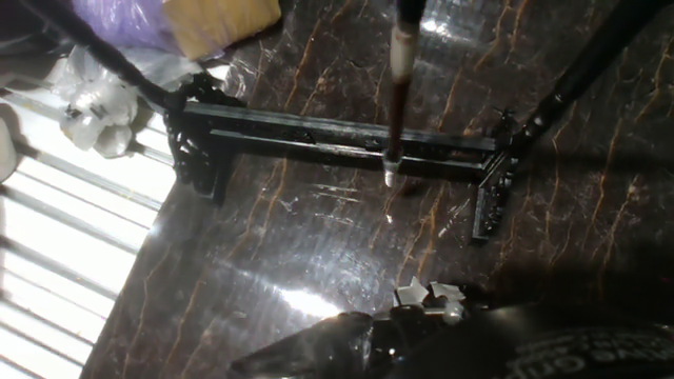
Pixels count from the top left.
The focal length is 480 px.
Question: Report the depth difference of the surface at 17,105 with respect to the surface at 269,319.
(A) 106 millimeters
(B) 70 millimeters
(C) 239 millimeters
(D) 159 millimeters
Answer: (B)

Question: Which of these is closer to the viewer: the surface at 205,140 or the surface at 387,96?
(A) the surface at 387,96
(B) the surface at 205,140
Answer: (B)

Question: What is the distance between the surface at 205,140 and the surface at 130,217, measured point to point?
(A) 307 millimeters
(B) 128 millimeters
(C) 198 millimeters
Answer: (B)

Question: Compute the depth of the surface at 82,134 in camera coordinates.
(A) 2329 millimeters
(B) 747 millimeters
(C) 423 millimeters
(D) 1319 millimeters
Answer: (C)

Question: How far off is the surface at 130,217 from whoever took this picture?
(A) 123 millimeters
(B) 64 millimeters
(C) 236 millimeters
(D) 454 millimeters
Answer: (D)

